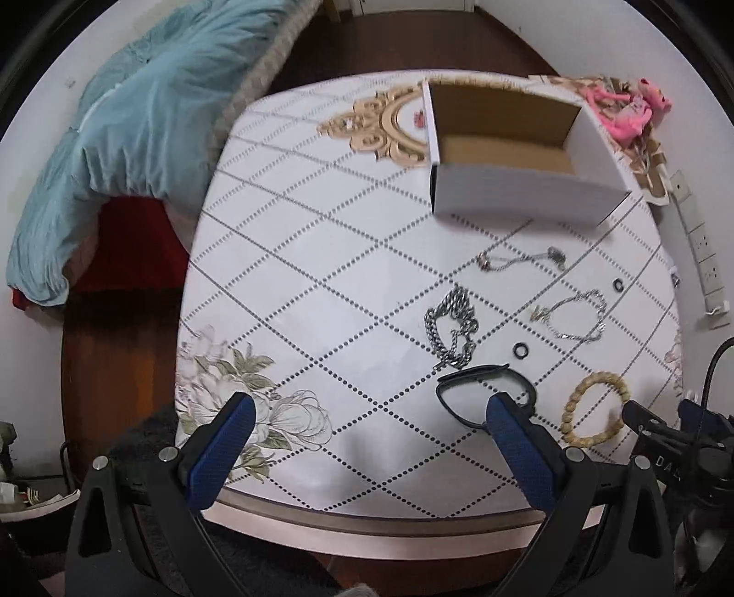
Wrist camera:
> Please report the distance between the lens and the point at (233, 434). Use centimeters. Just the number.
9
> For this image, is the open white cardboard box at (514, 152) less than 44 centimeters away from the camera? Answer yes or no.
Yes
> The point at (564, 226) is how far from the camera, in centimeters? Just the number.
22
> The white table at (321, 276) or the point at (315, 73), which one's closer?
white table at (321, 276)
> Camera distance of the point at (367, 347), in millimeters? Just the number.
223
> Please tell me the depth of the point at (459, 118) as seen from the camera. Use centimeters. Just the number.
23
